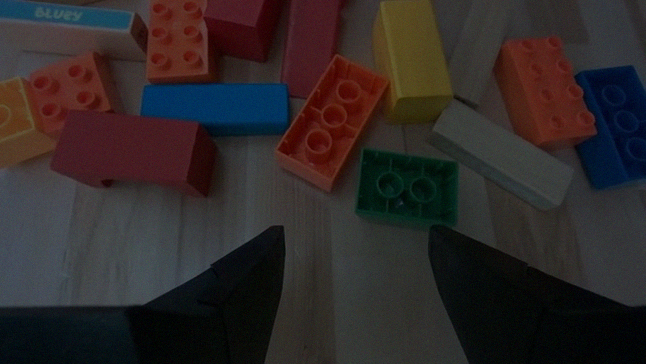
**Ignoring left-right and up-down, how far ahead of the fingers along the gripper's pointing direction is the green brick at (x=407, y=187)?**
About 5.0 centimetres

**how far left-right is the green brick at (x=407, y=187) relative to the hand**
Right: 2.9 centimetres

